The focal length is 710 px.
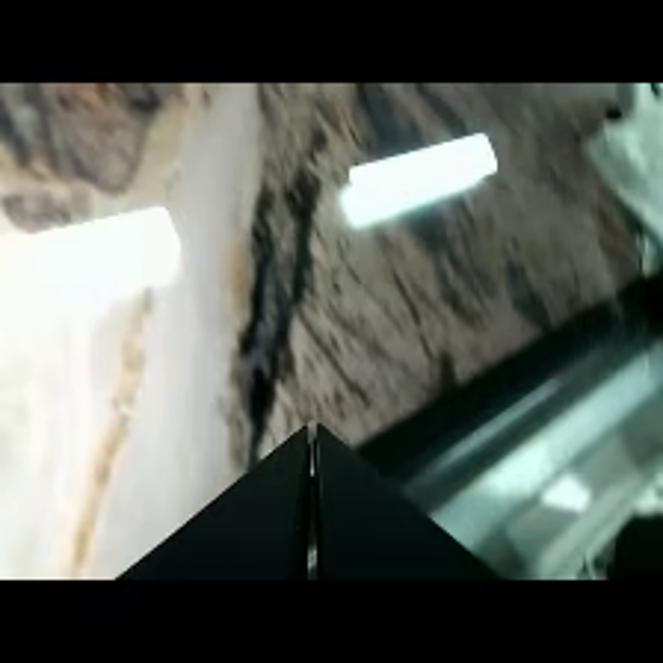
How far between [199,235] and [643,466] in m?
0.507

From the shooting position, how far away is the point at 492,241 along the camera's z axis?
637mm

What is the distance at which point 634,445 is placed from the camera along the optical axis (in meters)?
0.698

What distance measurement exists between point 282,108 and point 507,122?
269 millimetres

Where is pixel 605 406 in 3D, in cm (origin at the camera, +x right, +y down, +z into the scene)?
(28.3, 6.1, 67.8)

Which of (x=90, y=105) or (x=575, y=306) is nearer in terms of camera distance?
(x=90, y=105)

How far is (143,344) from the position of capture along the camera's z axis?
0.418 m

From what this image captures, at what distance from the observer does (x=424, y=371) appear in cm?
56.5

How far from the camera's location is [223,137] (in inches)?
18.64

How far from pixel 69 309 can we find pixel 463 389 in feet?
1.086

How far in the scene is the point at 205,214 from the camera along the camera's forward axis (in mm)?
457

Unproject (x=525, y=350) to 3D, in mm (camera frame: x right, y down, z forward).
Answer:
(196, 7, 645)

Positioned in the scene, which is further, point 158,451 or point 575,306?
point 575,306

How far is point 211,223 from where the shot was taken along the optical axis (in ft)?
1.507

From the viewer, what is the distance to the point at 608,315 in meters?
0.729

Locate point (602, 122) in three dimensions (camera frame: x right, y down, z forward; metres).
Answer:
(0.317, -0.238, 0.768)

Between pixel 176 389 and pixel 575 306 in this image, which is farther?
pixel 575 306

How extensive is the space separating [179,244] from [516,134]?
392mm

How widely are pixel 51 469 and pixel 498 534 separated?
34.6cm

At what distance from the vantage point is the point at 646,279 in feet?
2.540

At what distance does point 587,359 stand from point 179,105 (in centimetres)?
46.2
